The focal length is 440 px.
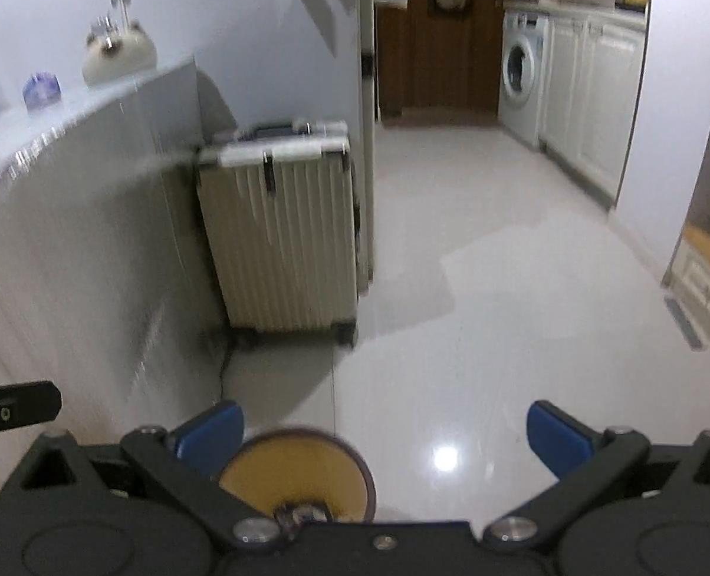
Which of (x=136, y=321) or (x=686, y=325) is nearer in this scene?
(x=136, y=321)

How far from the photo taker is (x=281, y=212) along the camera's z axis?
955 millimetres

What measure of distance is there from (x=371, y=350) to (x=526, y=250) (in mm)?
756

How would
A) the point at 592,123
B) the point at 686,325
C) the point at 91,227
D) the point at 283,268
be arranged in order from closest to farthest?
the point at 91,227 < the point at 283,268 < the point at 686,325 < the point at 592,123

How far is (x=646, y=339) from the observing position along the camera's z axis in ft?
3.642

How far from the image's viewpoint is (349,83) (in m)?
0.999

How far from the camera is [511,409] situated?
977mm

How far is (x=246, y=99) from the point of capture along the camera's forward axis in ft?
3.313

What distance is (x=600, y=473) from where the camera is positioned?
0.221 ft

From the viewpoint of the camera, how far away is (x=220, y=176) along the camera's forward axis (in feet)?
2.940

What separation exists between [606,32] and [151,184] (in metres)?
1.839

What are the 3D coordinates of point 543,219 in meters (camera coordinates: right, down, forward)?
(0.793, -0.295, 1.723)

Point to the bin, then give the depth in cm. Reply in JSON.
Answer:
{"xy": [300, 477], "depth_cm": 73.3}

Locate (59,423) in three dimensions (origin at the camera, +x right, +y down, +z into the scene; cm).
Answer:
(-34.1, 15.1, 40.0)

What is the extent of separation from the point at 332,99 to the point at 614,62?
1301mm

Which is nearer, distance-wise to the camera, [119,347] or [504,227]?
[119,347]

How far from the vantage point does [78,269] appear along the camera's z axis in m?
0.478

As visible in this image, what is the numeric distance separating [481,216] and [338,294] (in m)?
0.927
